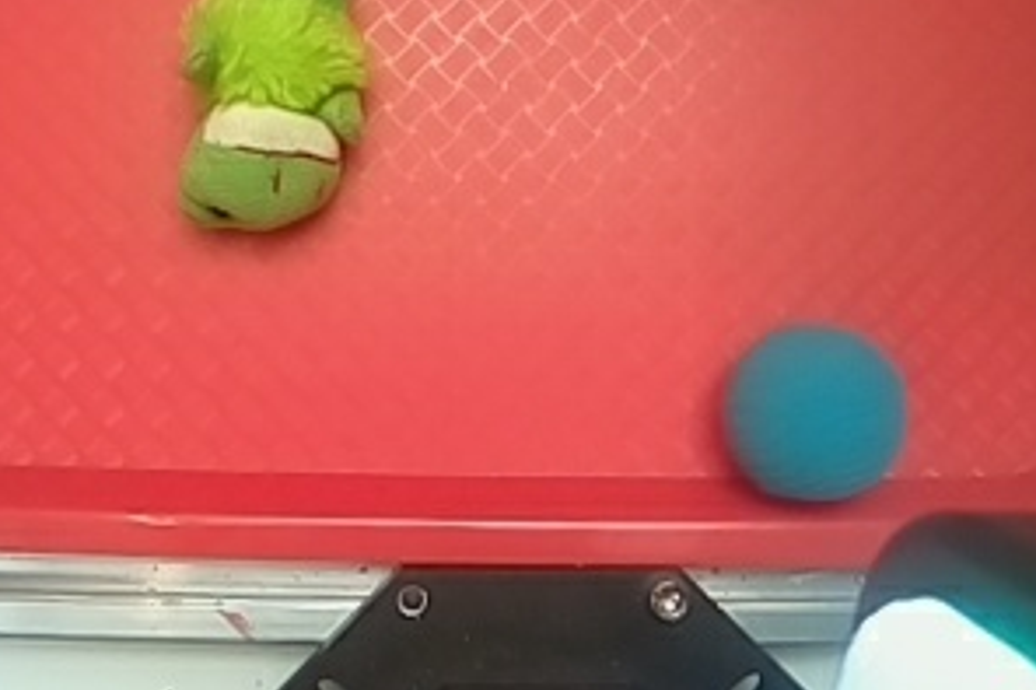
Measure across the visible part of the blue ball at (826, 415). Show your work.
True size ≈ 3.8 cm
Endpoints: (726, 415), (904, 415)
Size in the image = 904 − 726 = 178 px
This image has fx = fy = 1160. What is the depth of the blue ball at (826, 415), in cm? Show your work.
Distance from the camera = focal length × true size / size in the image = 1160 × 3.8 / 178 = 24.8 cm
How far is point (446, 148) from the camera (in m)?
0.29
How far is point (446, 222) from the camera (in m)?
0.28
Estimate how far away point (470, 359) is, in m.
0.28
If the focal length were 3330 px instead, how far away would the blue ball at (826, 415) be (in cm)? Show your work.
Distance from the camera = focal length × true size / size in the image = 3330 × 3.8 / 178 = 71.1 cm
